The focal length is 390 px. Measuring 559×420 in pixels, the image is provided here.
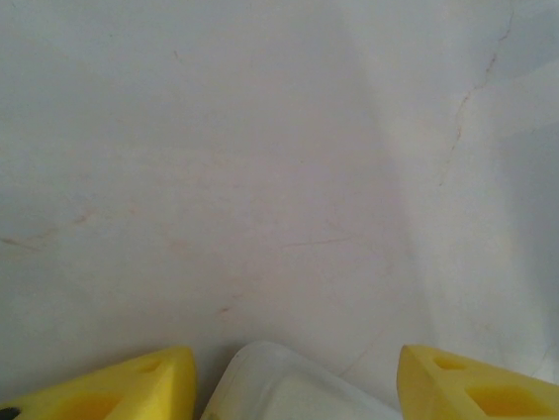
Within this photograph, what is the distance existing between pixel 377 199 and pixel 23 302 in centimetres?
11.2

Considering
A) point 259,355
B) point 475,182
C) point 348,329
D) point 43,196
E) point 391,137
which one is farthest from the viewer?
point 475,182

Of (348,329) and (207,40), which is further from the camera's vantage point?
(348,329)

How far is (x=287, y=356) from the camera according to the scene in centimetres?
10.9

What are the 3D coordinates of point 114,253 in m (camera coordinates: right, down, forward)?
(-0.037, 0.010, 0.088)

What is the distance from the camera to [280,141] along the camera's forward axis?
0.391 ft

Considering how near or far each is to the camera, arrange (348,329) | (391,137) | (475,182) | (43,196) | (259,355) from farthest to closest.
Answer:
(475,182) → (391,137) → (348,329) → (259,355) → (43,196)

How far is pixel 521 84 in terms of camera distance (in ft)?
0.77

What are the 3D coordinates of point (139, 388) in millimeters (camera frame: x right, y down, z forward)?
(-26, 33, 70)

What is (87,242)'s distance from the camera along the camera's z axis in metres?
0.09

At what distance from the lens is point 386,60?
0.15 m

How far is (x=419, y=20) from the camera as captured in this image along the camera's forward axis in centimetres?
17.0

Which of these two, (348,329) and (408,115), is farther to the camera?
(408,115)

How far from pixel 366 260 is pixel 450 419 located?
7.7 centimetres

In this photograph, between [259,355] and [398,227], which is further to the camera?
[398,227]

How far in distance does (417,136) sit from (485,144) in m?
0.06

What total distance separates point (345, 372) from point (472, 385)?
6.6 centimetres

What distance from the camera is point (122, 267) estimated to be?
89 mm

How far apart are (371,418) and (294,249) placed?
0.174ft

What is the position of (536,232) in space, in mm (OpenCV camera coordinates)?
(159, 14, 234)

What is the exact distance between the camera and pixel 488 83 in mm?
206

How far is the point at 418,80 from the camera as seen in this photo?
0.17m

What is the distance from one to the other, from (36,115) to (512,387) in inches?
4.21
